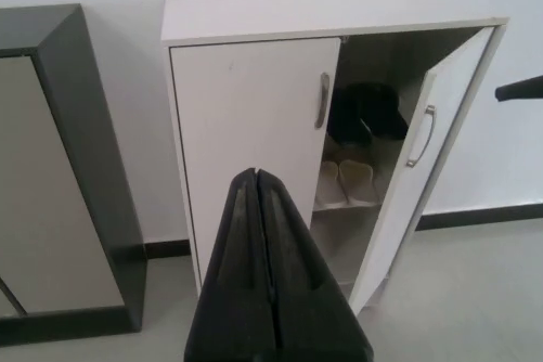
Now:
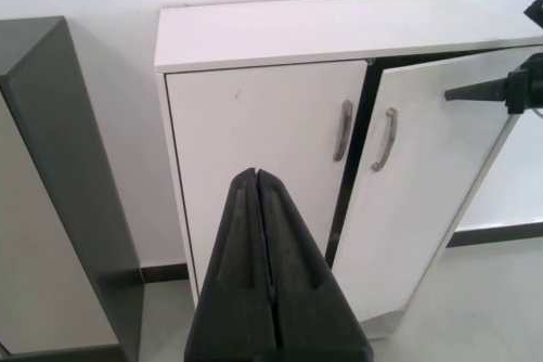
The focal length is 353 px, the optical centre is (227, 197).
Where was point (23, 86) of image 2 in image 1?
[49, 59]
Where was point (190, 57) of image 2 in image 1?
[191, 35]
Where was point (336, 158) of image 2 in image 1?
[317, 126]
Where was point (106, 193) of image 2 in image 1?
[115, 167]
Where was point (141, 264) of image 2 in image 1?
[145, 240]
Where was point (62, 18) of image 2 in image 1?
[78, 6]
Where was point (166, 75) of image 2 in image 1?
[170, 48]
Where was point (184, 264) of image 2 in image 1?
[186, 241]
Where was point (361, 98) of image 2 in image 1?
[336, 71]
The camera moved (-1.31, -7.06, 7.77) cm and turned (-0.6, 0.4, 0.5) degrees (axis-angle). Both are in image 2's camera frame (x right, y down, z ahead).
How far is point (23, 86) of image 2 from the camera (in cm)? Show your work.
Match in image 1: (49, 59)
Lens distortion: small
Corrected for the turn = (49, 59) rotated by (0.6, -0.4, -0.5) degrees = (44, 56)
Disparity in y = 56 - 86 = -30 px
Pixels from centre = 56 - 197 = -141 px
Depth = (focal length · move down - pixels from centre · move ahead) / disparity = (353 · (-7.06) - (-141) · 7.77) / (-30) = (-2492.18 - (-1095.57)) / (-30) = -1396.61 / (-30) = 46.6 cm
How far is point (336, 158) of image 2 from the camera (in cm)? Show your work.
Match in image 1: (317, 126)
Lens distortion: small
Corrected for the turn = (317, 126) rotated by (0.6, -0.4, -0.5) degrees = (314, 122)
Disparity in y = 122 - 158 = -36 px
Pixels from centre = 122 - 197 = -75 px
Depth = (focal length · move down - pixels from centre · move ahead) / disparity = (353 · (-7.06) - (-75) · 7.77) / (-36) = (-2492.18 - (-582.75)) / (-36) = -1909.43 / (-36) = 53.0 cm
